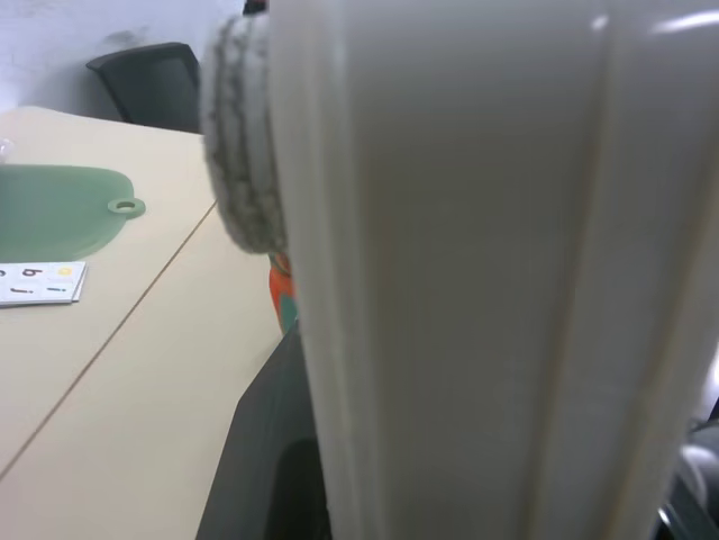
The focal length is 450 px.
Query: What's the camera's distance to the point at (280, 403) in centimeters? Format: JSON
Result: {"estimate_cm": 6.3}
Query: Need depth of the point at (433, 230) from the camera. Give it in centimeters. Format: JSON
Result: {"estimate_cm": 4.5}
Query: Camera-to-point at (402, 261) range in centimeters? Format: JSON
Result: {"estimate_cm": 4.6}
Query: Give me the depth of the point at (78, 63). Give it in centimeters. Format: JSON
Result: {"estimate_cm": 80.0}
